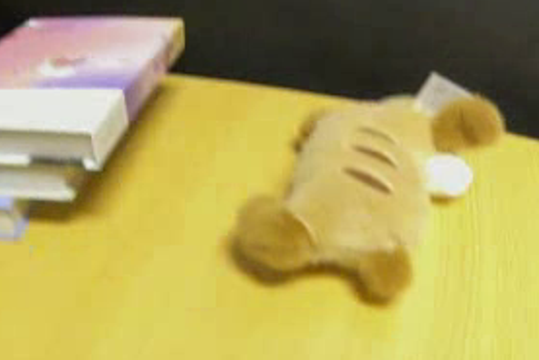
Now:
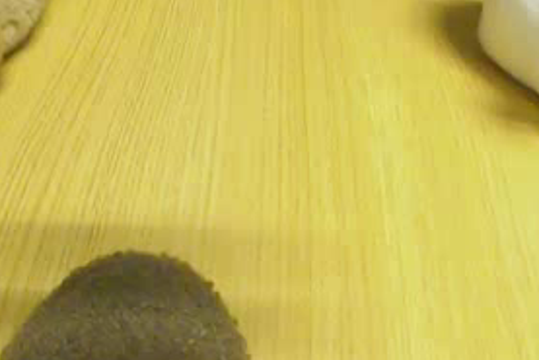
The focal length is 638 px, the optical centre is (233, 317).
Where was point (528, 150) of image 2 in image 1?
out of view
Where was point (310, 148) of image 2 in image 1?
out of view
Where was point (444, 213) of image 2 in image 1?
out of view
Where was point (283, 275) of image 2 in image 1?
out of view
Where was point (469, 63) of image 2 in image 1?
out of view
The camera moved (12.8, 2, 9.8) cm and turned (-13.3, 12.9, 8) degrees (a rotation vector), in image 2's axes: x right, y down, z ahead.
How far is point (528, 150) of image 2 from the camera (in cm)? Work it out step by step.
Match in image 1: out of view, so can't triangulate
Depth ≈ 31.4 cm
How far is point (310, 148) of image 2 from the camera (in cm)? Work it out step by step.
Match in image 1: out of view, so can't triangulate
Depth ≈ 29.6 cm
